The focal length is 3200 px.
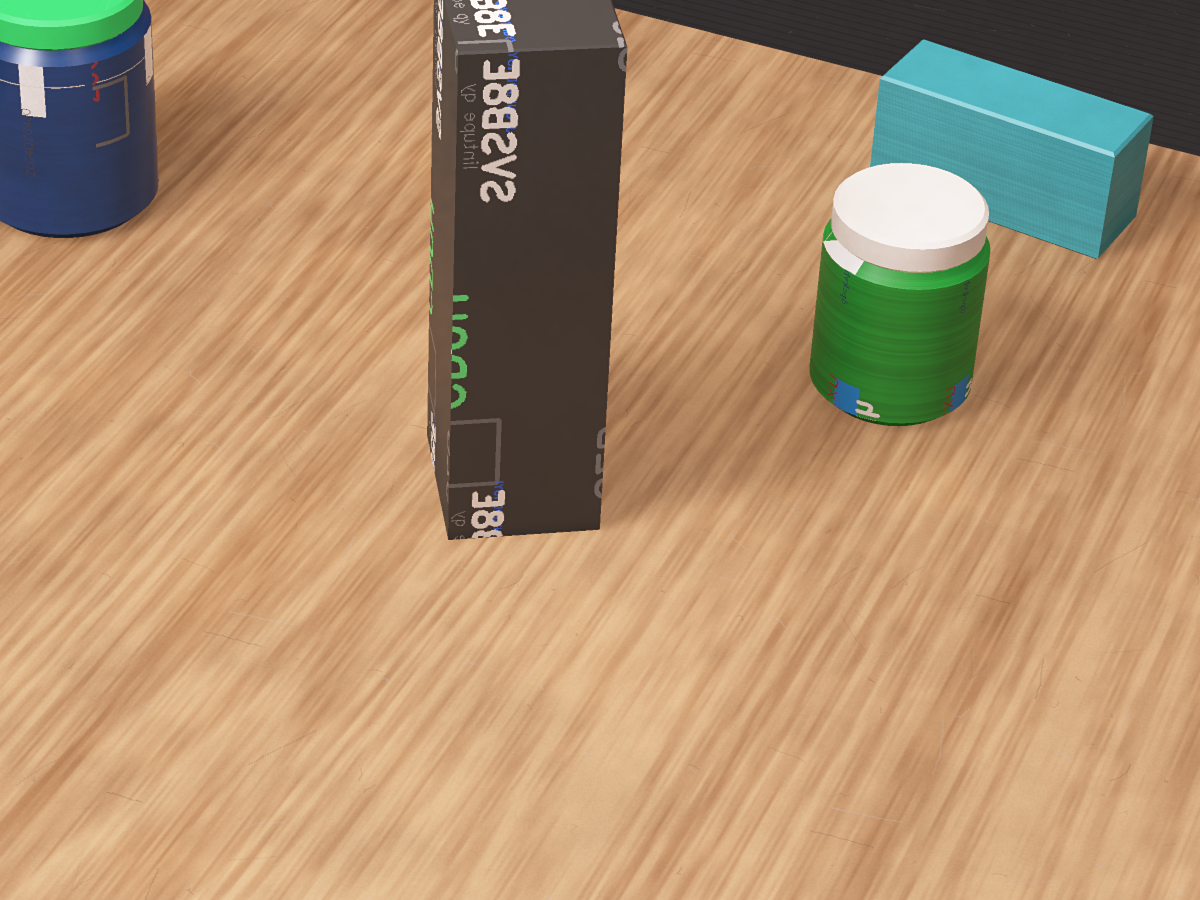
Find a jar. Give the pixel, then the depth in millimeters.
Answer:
(900, 294), 1311 millimeters

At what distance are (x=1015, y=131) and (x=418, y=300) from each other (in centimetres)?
28.3

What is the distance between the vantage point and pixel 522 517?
4.206 ft

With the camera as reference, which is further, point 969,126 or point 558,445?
point 969,126

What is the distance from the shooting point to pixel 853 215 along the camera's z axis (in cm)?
131.5

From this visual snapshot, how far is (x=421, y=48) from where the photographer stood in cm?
159.4

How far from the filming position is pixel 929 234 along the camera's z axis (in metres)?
1.306

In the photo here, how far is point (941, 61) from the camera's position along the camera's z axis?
4.897 feet

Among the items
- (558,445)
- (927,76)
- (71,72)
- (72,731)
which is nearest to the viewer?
(72,731)

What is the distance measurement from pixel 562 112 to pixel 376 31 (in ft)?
1.494

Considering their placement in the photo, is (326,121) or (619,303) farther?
(326,121)

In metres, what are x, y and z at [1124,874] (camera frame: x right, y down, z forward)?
(0.188, 0.152, 1.149)

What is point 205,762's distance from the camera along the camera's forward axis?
1174mm

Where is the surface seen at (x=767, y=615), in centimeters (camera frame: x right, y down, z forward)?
(6.6, 6.5, 125.5)

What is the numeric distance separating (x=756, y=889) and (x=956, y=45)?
1887 mm

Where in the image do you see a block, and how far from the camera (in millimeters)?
(1017, 144), 1458 millimeters

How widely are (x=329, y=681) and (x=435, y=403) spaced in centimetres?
14.1

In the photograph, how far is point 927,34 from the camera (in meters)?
2.940

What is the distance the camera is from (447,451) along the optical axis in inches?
49.77
